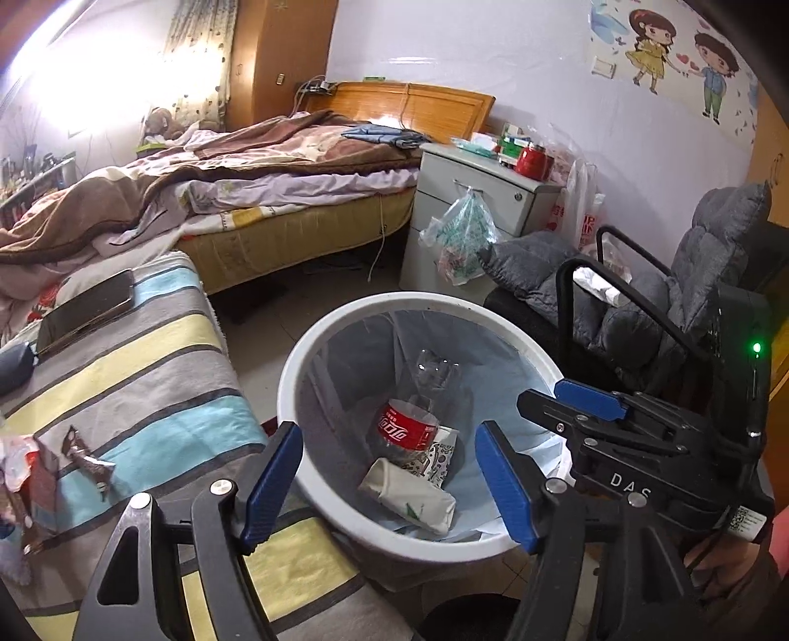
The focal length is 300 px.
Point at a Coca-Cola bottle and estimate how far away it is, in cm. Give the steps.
Position in the image: (404, 430)
Edges: (391, 398), (439, 423)
Apparent span = √((439 - 391)² + (423 - 398)²) = 54 px
Physical span ≈ 5.6 cm
Distance from the camera = focal length × physical span / apparent span = 300 × 5.6 / 54 = 31.1 cm
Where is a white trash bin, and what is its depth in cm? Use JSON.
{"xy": [343, 366], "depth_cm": 28.7}
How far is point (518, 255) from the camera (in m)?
0.523
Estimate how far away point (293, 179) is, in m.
0.743
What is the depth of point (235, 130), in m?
1.648
